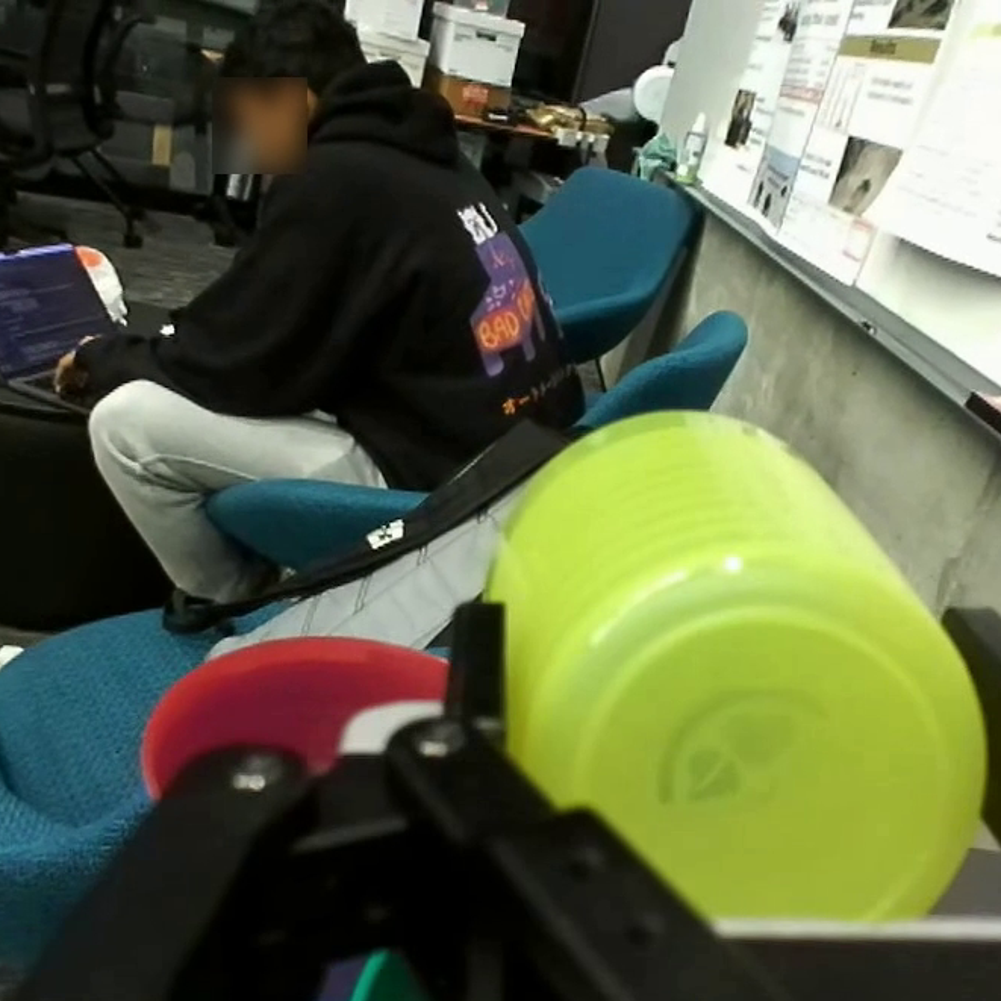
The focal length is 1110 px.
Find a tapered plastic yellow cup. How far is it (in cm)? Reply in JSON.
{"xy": [738, 683], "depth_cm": 13.9}
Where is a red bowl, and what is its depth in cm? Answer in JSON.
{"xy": [273, 694], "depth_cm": 34.8}
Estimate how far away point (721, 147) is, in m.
2.78
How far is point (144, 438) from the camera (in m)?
1.45
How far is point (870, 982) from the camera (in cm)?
8.9
